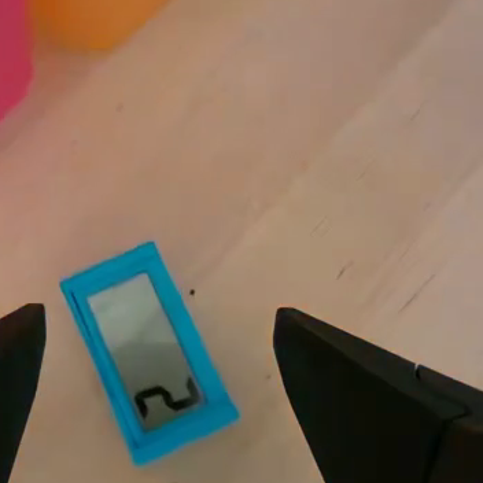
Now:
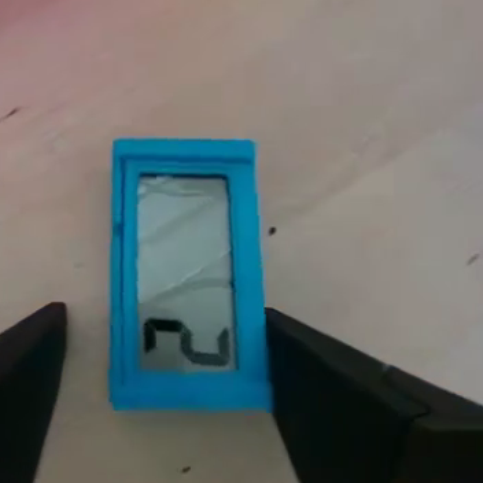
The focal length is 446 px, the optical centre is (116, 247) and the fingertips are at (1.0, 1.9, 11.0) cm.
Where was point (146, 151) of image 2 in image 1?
[83, 281]
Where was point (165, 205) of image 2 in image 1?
[112, 309]
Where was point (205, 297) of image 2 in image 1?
[166, 361]
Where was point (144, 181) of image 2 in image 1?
[91, 299]
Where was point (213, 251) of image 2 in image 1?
[158, 327]
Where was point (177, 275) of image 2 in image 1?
[142, 354]
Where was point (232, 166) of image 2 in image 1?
[147, 262]
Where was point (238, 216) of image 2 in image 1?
[164, 294]
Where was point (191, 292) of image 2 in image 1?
[156, 362]
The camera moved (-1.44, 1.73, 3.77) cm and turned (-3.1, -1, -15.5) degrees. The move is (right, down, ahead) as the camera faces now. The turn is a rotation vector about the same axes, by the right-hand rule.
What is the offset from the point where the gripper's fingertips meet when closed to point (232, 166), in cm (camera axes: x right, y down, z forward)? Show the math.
Same point in image 1: (147, 262)
Lens distortion: small
Without the rotation = (147, 262) rotated by (3.1, 1, 15.5) degrees = (153, 247)
Disparity in y = 247 - 166 = 81 px
Pixels from centre = 247 - 247 = 0 px
Depth = (focal length * move down - pixels from centre * move ahead) / disparity = (446 * 1.73 - 0 * 3.77) / 81 = (771.58 - 0) / 81 = 771.58 / 81 = 9.5 cm
Right of the camera = (x - centre x) * depth / focal length = (232 - 116) * 9.5 / 446 = 2.5 cm
Down from the camera = (y - centre y) * depth / focal length = (166 - 247) * 9.5 / 446 = -1.7 cm
Offset = (right, down, depth) - fingertips = (2.5, -1.7, 9.5) - (1.0, 1.9, 11.0) = (1.5, -3.6, -1.5) cm
Would closing now pinch that exact spot? no
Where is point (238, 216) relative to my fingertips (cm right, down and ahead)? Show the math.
Same point in image 1: (164, 294)
Lens distortion: small
Without the rotation = (164, 294) rotated by (3.1, 1, 15.5) degrees = (161, 282)
Disparity in x = 161 - 238 = -77 px
Pixels from centre = 161 - 116 = 45 px
Depth = (focal length * move right - pixels from centre * move ahead) / disparity = (446 * (-1.44) - 45 * 3.77) / (-77) = (-642.24 - 169.65) / (-77) = -811.89 / (-77) = 10.5 cm
Right of the camera = (x - centre x) * depth / focal length = (238 - 116) * 10.5 / 446 = 2.9 cm
Down from the camera = (y - centre y) * depth / focal length = (216 - 247) * 10.5 / 446 = -0.7 cm
Offset = (right, down, depth) - fingertips = (2.9, -0.7, 10.5) - (1.0, 1.9, 11.0) = (1.9, -2.6, -0.5) cm
Would closing now pinch that exact spot? no
